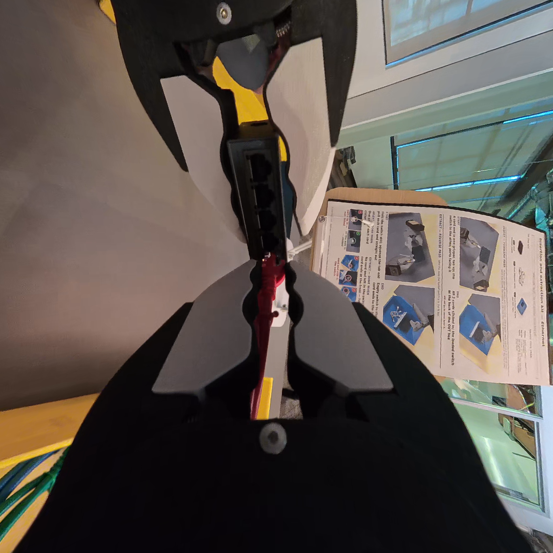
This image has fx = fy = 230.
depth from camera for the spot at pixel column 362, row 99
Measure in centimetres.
Around 294.3 centimetres.
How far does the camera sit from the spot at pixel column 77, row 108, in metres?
Roughly 0.221 metres from the viewpoint.
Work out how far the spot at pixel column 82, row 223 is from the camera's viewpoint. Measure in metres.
It's 0.227 metres away.
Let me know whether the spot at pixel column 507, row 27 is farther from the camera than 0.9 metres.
yep
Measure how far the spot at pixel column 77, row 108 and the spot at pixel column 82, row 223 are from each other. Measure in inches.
About 4.3 inches apart.
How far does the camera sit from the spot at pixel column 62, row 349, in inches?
Somewhere near 8.5 inches.
